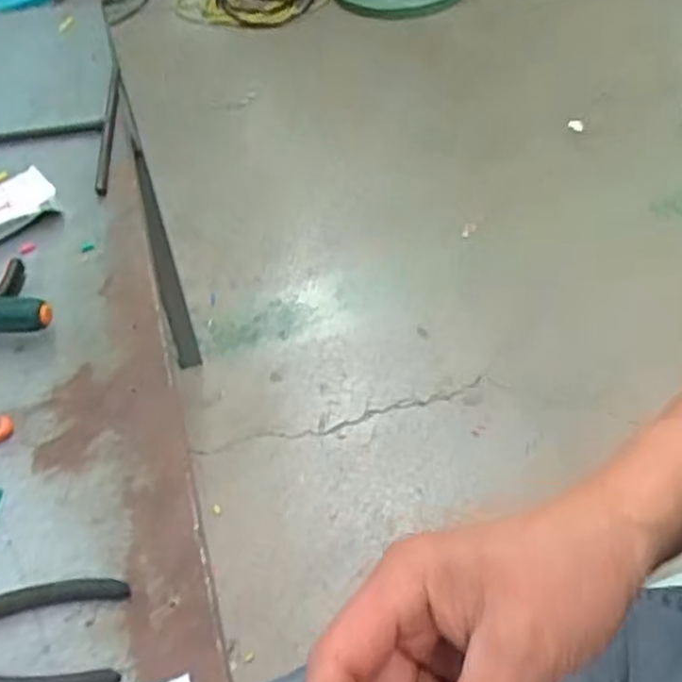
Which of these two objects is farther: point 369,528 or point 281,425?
point 281,425

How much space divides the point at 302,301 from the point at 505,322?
37.6 cm

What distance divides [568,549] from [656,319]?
1238 mm

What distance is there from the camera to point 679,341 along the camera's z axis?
1.408 m

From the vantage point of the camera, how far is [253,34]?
2173 mm

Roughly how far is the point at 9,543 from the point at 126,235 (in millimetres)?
264

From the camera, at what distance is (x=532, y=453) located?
3.748ft

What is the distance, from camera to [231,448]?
116.5 cm

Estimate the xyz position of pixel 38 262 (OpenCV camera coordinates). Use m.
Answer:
(-0.236, -0.061, 0.560)

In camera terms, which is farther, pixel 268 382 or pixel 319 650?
pixel 268 382

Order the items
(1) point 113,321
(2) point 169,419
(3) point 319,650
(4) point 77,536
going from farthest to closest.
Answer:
1. (1) point 113,321
2. (2) point 169,419
3. (4) point 77,536
4. (3) point 319,650

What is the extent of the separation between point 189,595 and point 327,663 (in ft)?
0.480

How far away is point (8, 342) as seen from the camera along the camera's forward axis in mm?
506

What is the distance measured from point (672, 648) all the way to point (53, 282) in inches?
18.62

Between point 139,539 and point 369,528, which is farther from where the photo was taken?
point 369,528

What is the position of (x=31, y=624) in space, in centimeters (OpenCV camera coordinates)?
(-16.6, 15.2, 38.3)

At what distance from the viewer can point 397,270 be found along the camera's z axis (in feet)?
4.647

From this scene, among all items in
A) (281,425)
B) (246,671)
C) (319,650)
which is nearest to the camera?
(319,650)

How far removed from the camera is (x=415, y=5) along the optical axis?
2.241m

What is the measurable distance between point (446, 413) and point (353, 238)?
483mm

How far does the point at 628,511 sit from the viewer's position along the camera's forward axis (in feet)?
0.944

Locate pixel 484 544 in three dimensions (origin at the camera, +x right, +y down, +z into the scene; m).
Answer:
(0.055, 0.079, 0.283)

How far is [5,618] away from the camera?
38.5cm
